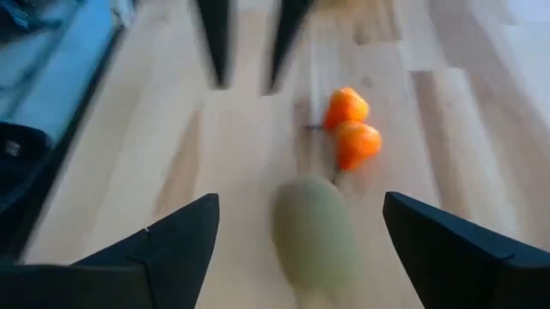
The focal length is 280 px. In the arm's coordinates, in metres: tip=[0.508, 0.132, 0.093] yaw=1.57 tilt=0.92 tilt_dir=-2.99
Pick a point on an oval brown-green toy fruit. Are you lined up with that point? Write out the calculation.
Oval brown-green toy fruit: pixel (317, 231)
Going straight down, the gripper lands at: (322, 252)
Error right in the image ≈ -0.003 m
Error up in the image ≈ 0.015 m
Image right, in the arm's axes = (cos(yaw), sin(yaw)) = (cos(1.57), sin(1.57)) = (0.001, 1.000)
Image up, in the arm's axes = (-sin(yaw), cos(yaw)) = (-1.000, 0.001)
Move = error right × image right + error up × image up = -0.003 × (0.001, 1.000) + 0.015 × (-1.000, 0.001) = (-0.015, -0.003) m
Goal = tip + move = (0.508, 0.132) + (-0.015, -0.003) = (0.493, 0.129) m
Distance to move = √((-0.015)² + (-0.003)²) = 0.015 m
Lined up (within 0.02 m)? 0.015 < 0.02, so yes
